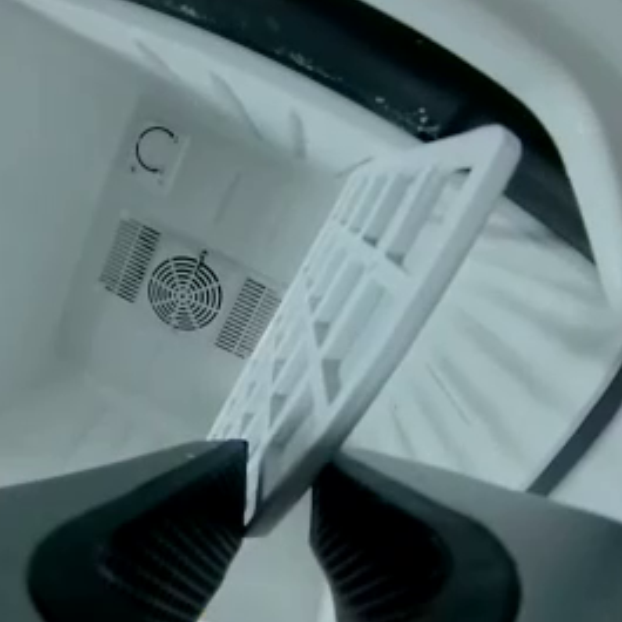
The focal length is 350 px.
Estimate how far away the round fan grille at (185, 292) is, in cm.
37.3
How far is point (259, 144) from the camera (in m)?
0.324
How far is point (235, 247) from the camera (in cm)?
35.6
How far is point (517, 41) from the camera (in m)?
0.051
